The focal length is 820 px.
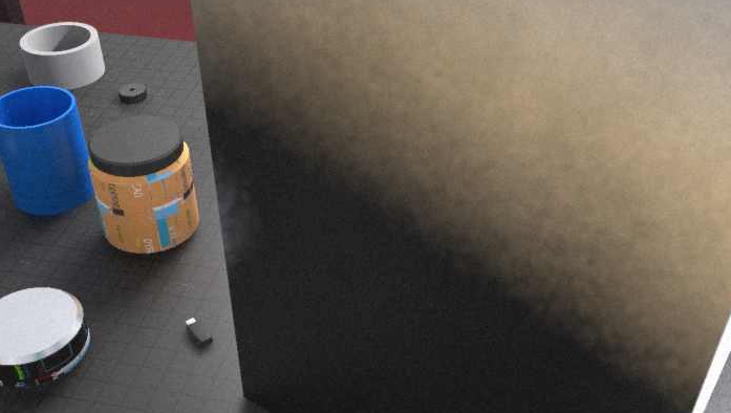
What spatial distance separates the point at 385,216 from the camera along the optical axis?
43.6 cm

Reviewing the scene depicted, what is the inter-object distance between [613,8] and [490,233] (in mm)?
132

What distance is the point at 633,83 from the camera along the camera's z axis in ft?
1.032

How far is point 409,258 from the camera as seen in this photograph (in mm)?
442

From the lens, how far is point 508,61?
34.3 centimetres

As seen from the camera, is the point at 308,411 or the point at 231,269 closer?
the point at 231,269

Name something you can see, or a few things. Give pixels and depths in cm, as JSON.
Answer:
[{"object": "gear", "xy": [132, 93], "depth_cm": 98.7}, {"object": "plug", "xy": [198, 332], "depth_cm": 67.8}, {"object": "jar", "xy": [143, 183], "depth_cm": 71.6}, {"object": "mug", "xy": [42, 149], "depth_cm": 77.2}]

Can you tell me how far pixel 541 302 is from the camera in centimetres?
40.1

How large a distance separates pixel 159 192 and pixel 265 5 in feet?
1.172

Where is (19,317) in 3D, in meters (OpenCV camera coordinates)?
(-0.275, 0.088, 0.654)

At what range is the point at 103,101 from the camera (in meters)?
0.995

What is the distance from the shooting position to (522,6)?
1.069 feet

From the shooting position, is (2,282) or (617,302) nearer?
(617,302)

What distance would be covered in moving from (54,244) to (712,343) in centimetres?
61.7

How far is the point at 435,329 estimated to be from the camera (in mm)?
459

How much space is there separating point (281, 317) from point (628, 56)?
0.311 m

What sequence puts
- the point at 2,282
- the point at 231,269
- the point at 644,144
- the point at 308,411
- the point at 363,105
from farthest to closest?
the point at 2,282 → the point at 308,411 → the point at 231,269 → the point at 363,105 → the point at 644,144

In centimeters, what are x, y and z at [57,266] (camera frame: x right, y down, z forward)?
(-28.3, 5.5, 75.5)
